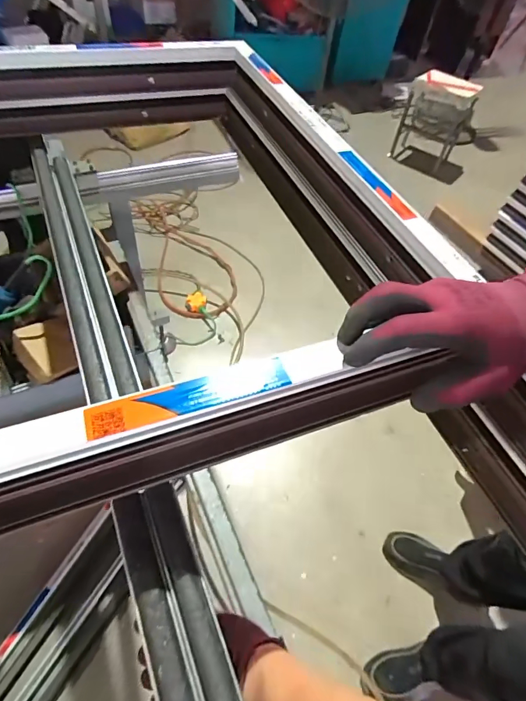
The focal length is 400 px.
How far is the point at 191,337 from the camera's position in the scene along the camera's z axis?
1546 mm

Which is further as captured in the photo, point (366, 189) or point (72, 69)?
point (72, 69)

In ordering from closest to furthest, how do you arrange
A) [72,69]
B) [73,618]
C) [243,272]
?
[72,69] → [73,618] → [243,272]

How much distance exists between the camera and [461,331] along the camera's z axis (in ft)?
0.997

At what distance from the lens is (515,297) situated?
32.4 centimetres

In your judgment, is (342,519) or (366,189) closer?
(366,189)

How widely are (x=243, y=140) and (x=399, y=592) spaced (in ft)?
3.956

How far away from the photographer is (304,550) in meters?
1.169

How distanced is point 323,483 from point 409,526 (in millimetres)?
282

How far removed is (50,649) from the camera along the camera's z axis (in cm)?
97.3

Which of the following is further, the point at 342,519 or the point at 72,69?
the point at 342,519

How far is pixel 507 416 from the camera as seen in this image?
1.280ft

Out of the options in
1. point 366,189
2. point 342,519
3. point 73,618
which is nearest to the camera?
point 366,189

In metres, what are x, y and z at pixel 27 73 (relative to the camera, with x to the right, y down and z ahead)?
(-0.421, -0.495, 0.693)

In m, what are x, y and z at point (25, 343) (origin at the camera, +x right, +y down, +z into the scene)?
(-0.458, -0.013, 0.759)

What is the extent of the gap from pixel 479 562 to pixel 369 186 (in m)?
0.924

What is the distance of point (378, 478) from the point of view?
4.313 feet

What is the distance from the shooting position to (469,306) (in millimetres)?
312

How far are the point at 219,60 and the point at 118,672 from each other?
1337mm

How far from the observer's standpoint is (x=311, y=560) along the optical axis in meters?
1.151

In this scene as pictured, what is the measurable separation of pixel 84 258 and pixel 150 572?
0.421 m

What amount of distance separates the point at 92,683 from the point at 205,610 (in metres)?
0.876

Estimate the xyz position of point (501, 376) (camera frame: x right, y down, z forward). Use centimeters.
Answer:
(18.4, 2.0, 31.5)
